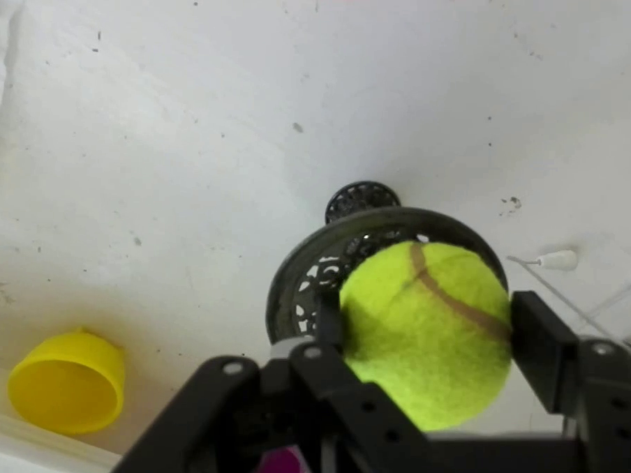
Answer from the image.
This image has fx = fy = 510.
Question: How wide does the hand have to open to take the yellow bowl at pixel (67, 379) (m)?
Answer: 0.06 m or so.

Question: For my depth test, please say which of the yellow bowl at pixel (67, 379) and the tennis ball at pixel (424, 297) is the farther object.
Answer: The yellow bowl is more distant.

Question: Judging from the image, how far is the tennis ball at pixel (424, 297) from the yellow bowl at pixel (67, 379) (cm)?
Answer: Roughly 24 cm in a straight line.

